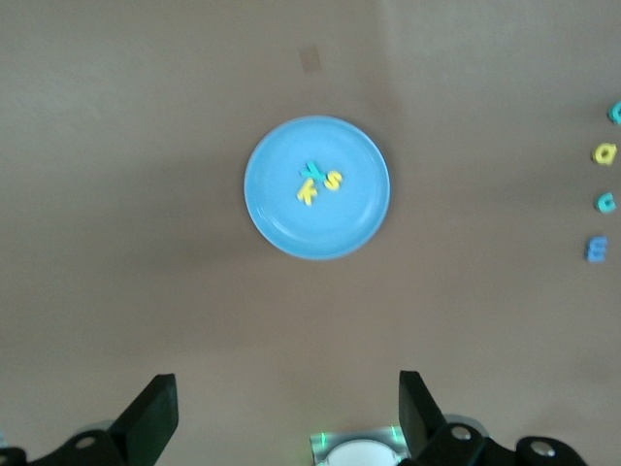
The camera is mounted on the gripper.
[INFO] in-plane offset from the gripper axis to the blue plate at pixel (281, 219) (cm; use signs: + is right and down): -3.6, -5.4
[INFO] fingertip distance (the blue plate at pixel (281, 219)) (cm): 39.1
